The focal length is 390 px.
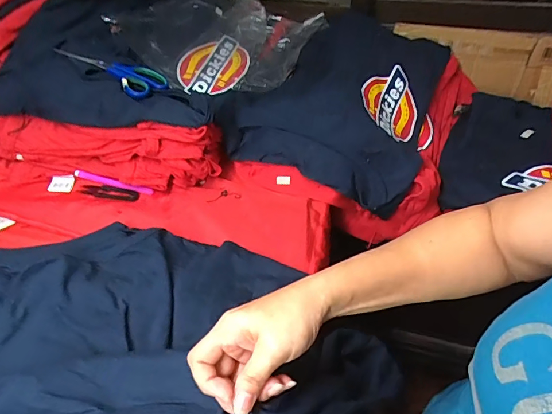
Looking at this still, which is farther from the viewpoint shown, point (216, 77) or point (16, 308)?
point (216, 77)

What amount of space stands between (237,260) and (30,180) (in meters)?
0.367

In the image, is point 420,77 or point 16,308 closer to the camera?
point 16,308

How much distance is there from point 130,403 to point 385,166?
498 millimetres

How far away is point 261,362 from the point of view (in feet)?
0.995

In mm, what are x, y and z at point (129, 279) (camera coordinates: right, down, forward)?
(-171, 85, 452)

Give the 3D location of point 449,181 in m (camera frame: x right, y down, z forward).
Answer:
(0.319, -0.047, 0.713)

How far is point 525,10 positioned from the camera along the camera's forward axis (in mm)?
1035

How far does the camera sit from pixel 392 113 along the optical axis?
31.27 inches

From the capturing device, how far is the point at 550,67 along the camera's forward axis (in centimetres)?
91.1

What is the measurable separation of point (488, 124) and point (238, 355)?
2.444 ft

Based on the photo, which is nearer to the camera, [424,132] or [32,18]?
[32,18]

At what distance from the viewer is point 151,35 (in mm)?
750

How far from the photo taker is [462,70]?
95.9cm

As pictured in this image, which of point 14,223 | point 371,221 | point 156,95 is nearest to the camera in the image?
point 14,223

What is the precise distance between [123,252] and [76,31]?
0.422 m

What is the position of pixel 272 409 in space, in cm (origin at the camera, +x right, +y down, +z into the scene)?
(-0.3, 16.5, 31.6)

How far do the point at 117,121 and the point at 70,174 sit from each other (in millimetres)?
128

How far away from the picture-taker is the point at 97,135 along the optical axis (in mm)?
593

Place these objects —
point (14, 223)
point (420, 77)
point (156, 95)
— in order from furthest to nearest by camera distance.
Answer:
point (420, 77) > point (156, 95) > point (14, 223)

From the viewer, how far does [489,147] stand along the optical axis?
77.1 cm

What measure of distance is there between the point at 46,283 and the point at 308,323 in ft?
1.024

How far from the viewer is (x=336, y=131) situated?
63.7 centimetres
